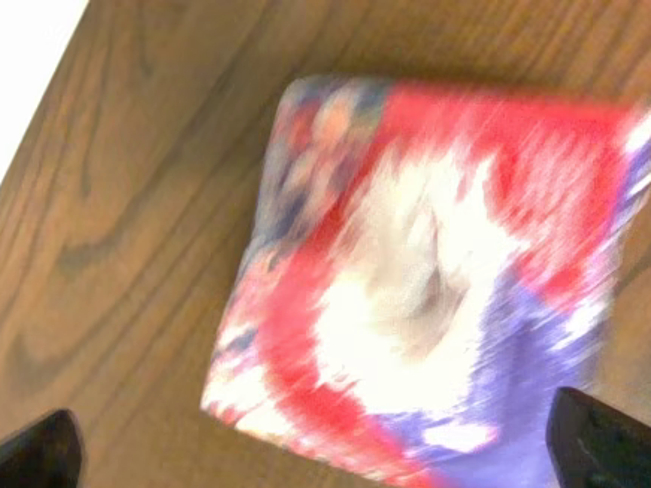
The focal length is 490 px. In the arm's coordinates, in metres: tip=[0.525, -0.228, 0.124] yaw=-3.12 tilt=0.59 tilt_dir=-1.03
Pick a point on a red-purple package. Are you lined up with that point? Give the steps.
Red-purple package: at (414, 323)
Spot straight below the gripper: (368, 388)
Gap right in the image ~ 0.015 m
Gap up in the image ~ 0.022 m
Image right, in the arm's axes = (cos(yaw), sin(yaw)) = (cos(-3.12), sin(-3.12)) = (-1.000, -0.022)
Image up, in the arm's axes = (-sin(yaw), cos(yaw)) = (0.022, -1.000)
Move = gap right * image right + gap up * image up = 0.015 * (-1.000, -0.022) + 0.022 * (0.022, -1.000) = (-0.015, -0.022) m
Target = tip + move = (0.525, -0.228) + (-0.015, -0.022) = (0.510, -0.250) m
Distance to move = sqrt((-0.015)**2 + (-0.022)**2) = 0.027 m
Lined up (within 0.02 m)? 0.027 >= 0.02, so no
